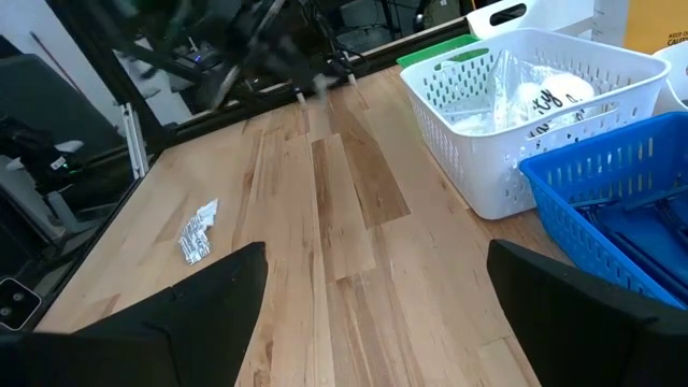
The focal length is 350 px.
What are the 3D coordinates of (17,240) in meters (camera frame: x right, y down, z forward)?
(-2.053, 0.284, 2.113)

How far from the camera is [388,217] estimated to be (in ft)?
1.070

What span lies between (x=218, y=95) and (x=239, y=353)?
12.95 inches

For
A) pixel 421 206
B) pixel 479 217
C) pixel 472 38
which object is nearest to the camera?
pixel 479 217

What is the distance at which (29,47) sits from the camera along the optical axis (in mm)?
2617

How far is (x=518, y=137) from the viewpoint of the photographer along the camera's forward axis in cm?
22.6

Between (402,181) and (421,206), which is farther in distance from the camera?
(402,181)

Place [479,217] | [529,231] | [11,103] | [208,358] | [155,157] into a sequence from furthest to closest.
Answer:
[11,103]
[155,157]
[479,217]
[529,231]
[208,358]

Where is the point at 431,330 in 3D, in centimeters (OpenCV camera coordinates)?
(5.2, 8.9, 22.5)

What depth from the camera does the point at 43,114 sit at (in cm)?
150.4

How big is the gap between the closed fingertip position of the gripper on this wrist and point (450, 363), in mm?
134

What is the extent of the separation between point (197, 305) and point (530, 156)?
234 millimetres

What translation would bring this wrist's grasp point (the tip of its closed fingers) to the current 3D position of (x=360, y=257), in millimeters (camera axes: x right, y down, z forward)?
(-2, 36, 187)

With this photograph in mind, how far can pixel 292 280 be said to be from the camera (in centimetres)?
30.0

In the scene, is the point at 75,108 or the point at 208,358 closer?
the point at 208,358

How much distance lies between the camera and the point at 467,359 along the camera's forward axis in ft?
0.667

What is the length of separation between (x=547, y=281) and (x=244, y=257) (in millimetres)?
74

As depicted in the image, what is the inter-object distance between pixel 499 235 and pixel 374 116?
303 millimetres

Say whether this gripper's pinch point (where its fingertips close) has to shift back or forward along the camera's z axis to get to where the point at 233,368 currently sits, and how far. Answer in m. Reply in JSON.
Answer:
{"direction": "back", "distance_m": 0.026}

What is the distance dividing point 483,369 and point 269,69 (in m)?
0.341

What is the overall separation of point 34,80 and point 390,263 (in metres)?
1.949

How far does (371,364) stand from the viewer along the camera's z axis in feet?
0.716

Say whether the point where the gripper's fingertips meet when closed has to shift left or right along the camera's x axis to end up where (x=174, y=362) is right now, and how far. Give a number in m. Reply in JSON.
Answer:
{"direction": "left", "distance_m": 0.041}

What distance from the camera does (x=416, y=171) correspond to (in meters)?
0.373

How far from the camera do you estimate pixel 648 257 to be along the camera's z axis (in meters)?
0.216

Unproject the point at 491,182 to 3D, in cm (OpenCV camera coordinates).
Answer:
(10.2, -0.9, 25.2)

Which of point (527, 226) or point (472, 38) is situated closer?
point (527, 226)
